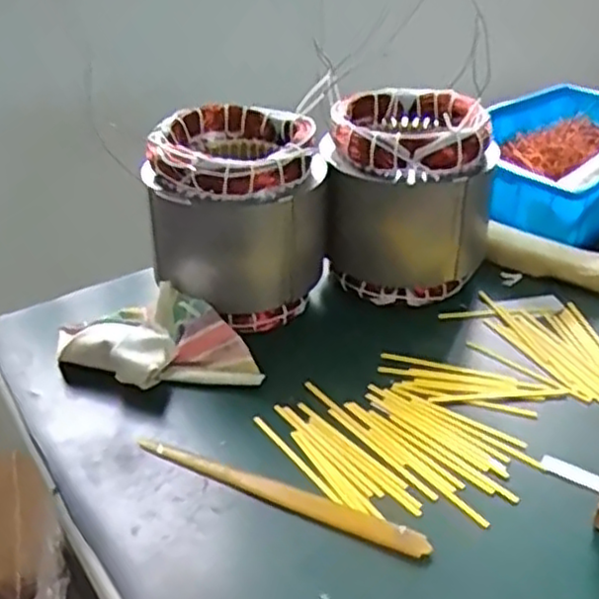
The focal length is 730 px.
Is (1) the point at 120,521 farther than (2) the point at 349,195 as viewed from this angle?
No

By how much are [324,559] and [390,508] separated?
0.060 meters

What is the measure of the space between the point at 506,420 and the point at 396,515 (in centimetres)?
12.8

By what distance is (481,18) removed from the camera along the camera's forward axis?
57.67 inches

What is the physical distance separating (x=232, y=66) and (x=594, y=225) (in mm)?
933

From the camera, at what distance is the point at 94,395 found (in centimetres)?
58.8

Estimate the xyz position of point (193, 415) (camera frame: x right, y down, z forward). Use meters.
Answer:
(-0.082, 0.090, 0.560)

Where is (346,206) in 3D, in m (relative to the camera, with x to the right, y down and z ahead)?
(0.041, -0.081, 0.630)

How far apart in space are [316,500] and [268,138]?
1.125ft

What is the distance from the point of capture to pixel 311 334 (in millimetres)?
652

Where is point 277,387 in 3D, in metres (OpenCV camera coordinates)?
(-0.018, 0.069, 0.570)

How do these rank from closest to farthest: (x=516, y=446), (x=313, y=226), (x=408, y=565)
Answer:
(x=408, y=565) < (x=516, y=446) < (x=313, y=226)

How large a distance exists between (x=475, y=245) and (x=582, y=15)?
1.147m

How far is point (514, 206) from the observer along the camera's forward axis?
2.418 feet

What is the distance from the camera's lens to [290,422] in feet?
1.789

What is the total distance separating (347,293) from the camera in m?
0.687

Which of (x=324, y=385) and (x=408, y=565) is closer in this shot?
(x=408, y=565)

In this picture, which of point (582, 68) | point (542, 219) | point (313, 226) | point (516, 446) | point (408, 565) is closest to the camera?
point (408, 565)

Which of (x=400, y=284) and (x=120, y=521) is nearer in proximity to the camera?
(x=120, y=521)

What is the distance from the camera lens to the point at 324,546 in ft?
1.510

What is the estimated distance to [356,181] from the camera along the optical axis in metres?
0.615

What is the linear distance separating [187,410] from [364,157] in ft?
0.844

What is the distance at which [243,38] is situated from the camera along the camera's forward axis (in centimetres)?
146.1
